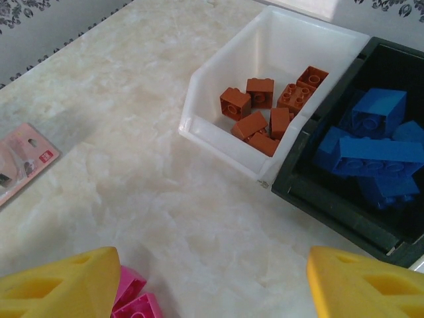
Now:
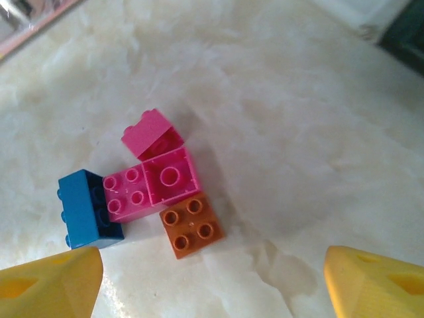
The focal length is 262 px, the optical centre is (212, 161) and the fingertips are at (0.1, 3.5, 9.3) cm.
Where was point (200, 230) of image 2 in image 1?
out of view
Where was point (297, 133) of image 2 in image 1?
[231, 259]
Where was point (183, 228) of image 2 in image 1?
out of view
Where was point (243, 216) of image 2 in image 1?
out of view
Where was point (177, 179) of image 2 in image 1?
out of view
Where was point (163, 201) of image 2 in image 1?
out of view
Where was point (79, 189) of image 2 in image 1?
out of view
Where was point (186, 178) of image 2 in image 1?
[150, 317]
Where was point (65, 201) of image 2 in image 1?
out of view
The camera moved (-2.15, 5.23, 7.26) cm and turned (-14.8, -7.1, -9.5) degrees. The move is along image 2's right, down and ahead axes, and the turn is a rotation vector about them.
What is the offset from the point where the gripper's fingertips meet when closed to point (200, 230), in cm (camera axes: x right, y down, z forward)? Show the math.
Same point in image 1: out of view, so can't triangulate
Depth by eye ≈ 15.6 cm
Right of the camera = (x − centre x) × depth ÷ focal length = (200 − 212) × 15.6 ÷ 262 = -0.7 cm
Down from the camera = (y − centre y) × depth ÷ focal length = (230 − 161) × 15.6 ÷ 262 = 4.1 cm
Offset = (right, down, depth) − fingertips = (-0.7, 4.1, 15.6) − (0.1, 3.5, 9.3) = (-0.8, 0.6, 6.3) cm
Between the fingers? no
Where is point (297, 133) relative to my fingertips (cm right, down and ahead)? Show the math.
Same point in image 1: (231, 259)
Lens distortion: small
Corrected for the turn = (231, 259) rotated by (14.8, 7.1, 9.5) degrees = (252, 192)
Disparity in y = 192 − 133 = 59 px
Pixels from centre = 192 − 161 = 31 px
Depth = (focal length × move down − pixels from centre × move ahead) ÷ disparity = (262 × 5.23 − 31 × 7.26) ÷ 59 = (1370.26 − 225.06) ÷ 59 = 1145.2 ÷ 59 = 19.4 cm
Right of the camera = (x − centre x) × depth ÷ focal length = (297 − 212) × 19.4 ÷ 262 = 6.3 cm
Down from the camera = (y − centre y) × depth ÷ focal length = (133 − 161) × 19.4 ÷ 262 = -2.1 cm
Offset = (right, down, depth) − fingertips = (6.3, -2.1, 19.4) − (0.1, 3.5, 9.3) = (6.2, -5.6, 10.1) cm
Between the fingers? no
